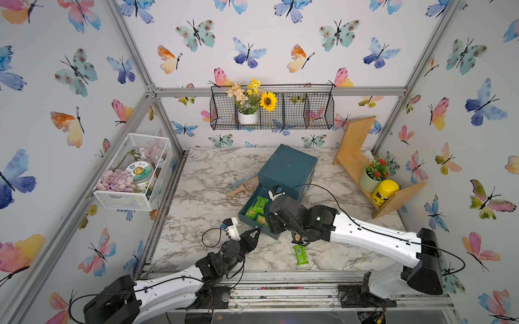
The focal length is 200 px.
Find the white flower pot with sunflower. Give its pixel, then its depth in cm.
(248, 102), 88.1 cm
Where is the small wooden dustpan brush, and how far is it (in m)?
(249, 184), 1.079 m
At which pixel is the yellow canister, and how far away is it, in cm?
(384, 190), 85.4 cm
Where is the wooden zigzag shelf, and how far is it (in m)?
(351, 161), 1.080 m
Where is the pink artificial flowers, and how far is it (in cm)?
(117, 180), 60.6 cm
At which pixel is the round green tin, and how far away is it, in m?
(141, 171), 0.665 m
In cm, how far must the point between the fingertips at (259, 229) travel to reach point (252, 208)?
10.6
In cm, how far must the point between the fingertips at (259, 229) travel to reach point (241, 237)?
10.9
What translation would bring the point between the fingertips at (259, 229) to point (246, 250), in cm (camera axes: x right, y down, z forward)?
-4.0, 4.7, -9.5
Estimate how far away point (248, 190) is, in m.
1.035
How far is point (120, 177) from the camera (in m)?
0.616
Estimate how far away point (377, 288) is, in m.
0.603
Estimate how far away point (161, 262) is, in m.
0.841
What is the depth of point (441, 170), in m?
0.780
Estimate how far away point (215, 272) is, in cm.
63.3
